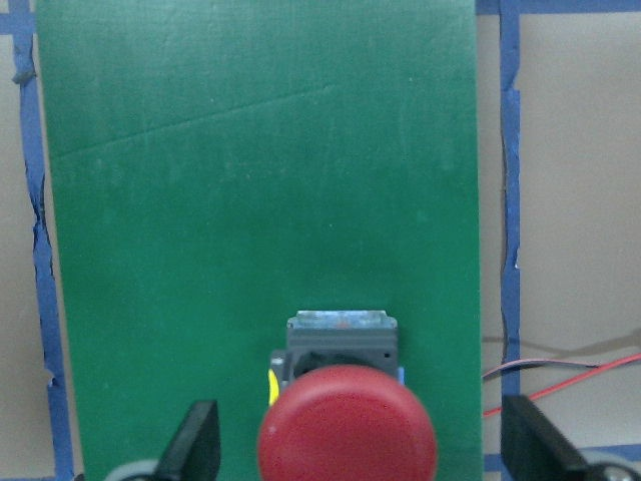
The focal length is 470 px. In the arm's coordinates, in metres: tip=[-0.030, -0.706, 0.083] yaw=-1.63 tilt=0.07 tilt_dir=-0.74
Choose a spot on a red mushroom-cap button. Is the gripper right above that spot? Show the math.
Red mushroom-cap button: at (346, 426)
Where the gripper would land: (357, 409)
Gap right in the picture ~ -0.005 m
Gap up in the picture ~ 0.007 m, ignoring height (the point only appears below the landing spot because of the viewpoint)
Picture right, in the arm's axes = (cos(yaw), sin(yaw)) = (cos(-1.63), sin(-1.63)) = (-0.059, -0.998)
Picture up, in the arm's axes = (-sin(yaw), cos(yaw)) = (0.998, -0.059)
Move = gap right * picture right + gap up * picture up = -0.005 * (-0.059, -0.998) + 0.007 * (0.998, -0.059) = (0.007, 0.005) m
Goal = tip + move = (-0.030, -0.706) + (0.007, 0.005) = (-0.023, -0.701) m
Length of the move = sqrt(0.007**2 + 0.005**2) = 0.009 m
Lined up (within 0.02 m)? 0.009 < 0.02, so yes
